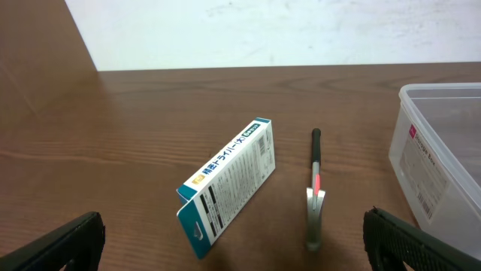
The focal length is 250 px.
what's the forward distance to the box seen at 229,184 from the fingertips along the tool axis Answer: 129 mm more.
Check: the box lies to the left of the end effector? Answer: yes
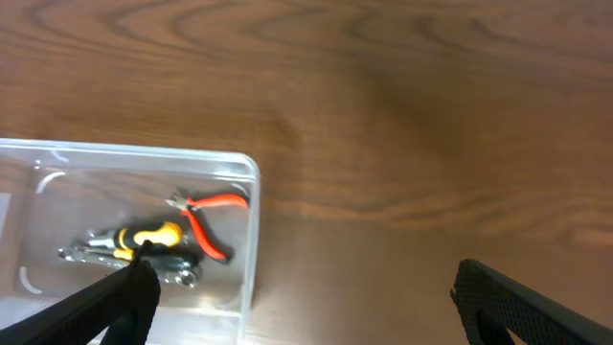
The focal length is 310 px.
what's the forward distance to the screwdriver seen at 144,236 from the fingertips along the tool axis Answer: 218 mm more.
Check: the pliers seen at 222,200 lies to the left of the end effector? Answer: yes
